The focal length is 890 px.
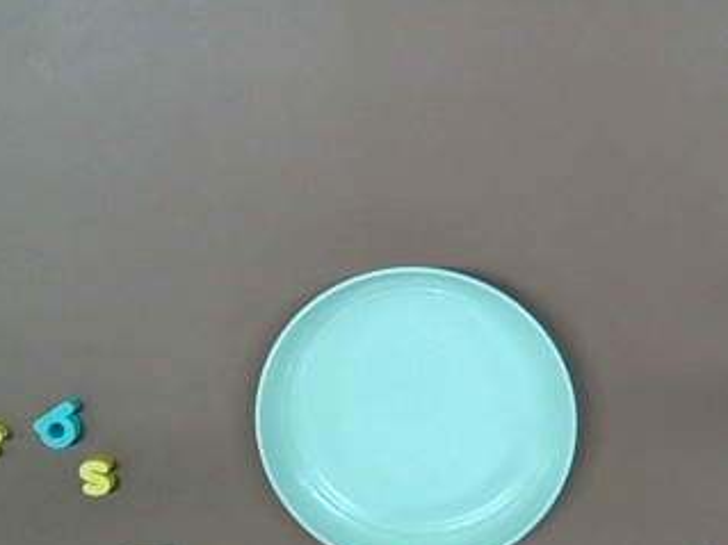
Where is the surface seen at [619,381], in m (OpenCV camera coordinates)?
(0.162, 0.070, 0.545)

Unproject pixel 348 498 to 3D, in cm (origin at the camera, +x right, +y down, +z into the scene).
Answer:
(-0.9, 14.7, 58.7)

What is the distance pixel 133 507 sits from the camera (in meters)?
0.625

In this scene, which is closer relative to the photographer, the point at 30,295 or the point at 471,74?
the point at 471,74

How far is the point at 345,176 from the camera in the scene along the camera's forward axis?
55.3 cm

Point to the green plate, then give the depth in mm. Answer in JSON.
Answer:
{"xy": [414, 420], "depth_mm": 570}

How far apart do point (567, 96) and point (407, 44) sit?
101 mm

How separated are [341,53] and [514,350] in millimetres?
210

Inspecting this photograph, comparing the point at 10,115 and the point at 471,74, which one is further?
the point at 10,115

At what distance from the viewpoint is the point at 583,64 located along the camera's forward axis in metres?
0.513

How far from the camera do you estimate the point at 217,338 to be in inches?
23.21

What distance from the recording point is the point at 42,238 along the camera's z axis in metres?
0.597

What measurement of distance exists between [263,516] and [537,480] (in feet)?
0.612

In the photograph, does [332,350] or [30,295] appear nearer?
[332,350]

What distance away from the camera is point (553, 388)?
1.758ft

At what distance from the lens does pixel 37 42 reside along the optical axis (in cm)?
57.2

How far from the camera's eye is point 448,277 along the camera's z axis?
53.3 centimetres

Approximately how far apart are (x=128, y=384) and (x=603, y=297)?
1.026ft
